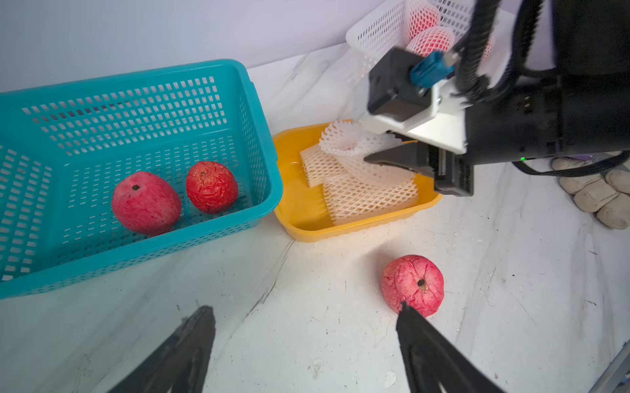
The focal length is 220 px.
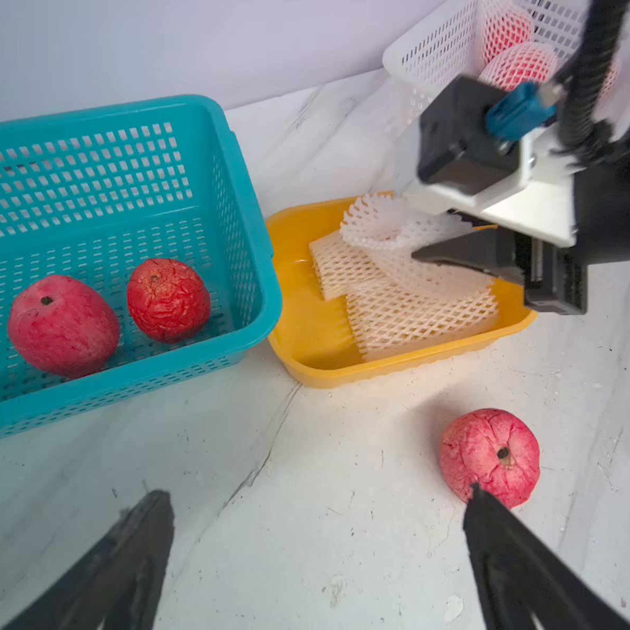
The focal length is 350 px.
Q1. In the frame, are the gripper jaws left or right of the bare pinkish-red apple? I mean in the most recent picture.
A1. left

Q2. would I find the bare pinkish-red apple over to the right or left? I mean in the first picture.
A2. right

